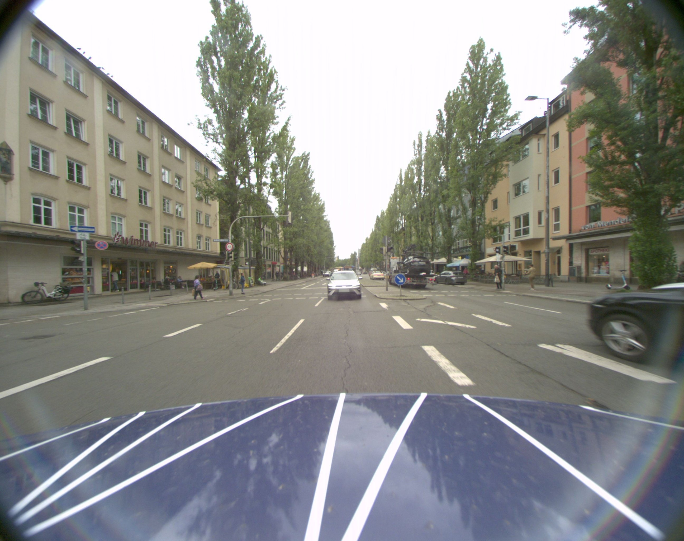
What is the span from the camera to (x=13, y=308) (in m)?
12.5

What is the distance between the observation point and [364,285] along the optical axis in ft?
74.8

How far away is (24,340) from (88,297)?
12.8 m

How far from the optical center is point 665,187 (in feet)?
35.3

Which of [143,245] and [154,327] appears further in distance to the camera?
[143,245]

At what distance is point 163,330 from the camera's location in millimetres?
7344

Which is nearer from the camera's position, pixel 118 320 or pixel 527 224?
pixel 118 320

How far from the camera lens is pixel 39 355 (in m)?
5.26

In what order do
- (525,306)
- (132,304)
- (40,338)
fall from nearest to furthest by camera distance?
(40,338) → (525,306) → (132,304)

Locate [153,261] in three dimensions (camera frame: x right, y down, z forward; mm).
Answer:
(-17325, -1086, 21901)

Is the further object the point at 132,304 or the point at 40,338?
the point at 132,304

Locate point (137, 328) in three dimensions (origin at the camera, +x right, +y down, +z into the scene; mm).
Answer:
(-6700, 1780, 7804)

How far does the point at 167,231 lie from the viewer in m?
23.6

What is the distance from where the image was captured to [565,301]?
36.6 feet

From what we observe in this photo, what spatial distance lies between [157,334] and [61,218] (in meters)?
15.1

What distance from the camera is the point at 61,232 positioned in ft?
48.0

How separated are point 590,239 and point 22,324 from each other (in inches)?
1311

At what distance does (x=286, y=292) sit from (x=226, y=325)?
11931mm

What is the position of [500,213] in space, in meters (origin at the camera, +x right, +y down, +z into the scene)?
(21.33, -8.09, 32.64)

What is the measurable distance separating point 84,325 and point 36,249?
10157 mm

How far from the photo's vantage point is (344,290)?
12586 millimetres

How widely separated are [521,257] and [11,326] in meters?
33.6

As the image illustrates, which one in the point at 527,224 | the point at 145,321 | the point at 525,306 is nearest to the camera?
the point at 145,321
